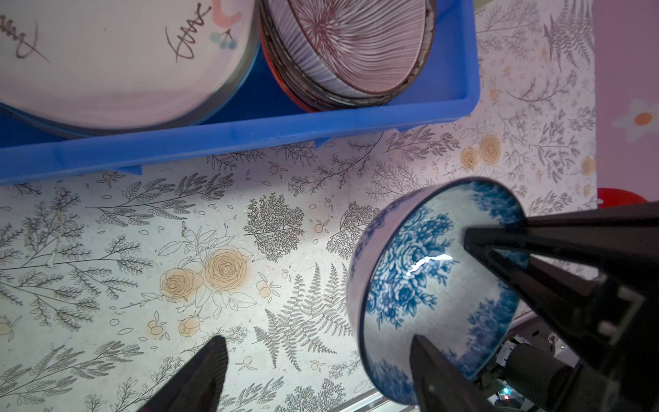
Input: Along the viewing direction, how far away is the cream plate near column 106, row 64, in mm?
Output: ~155 millimeters
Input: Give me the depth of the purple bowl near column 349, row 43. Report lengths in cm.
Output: ~18.0 centimeters
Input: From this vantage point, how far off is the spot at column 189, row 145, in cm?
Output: ~11.7 centimeters
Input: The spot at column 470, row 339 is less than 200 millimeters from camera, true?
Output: yes
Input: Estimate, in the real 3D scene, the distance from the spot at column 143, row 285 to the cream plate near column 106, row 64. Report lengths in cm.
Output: ~15.9 centimeters
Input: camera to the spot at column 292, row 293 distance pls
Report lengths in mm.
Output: ~243 millimeters
